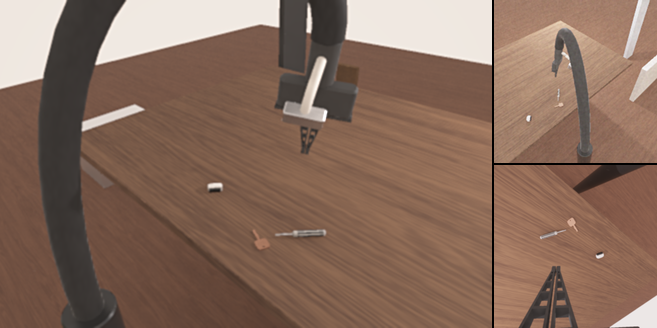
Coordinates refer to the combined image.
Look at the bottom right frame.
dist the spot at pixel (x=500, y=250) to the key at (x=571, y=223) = 30.6 centimetres.
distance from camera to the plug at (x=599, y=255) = 41.7 centimetres.
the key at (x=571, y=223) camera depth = 31.0 centimetres.
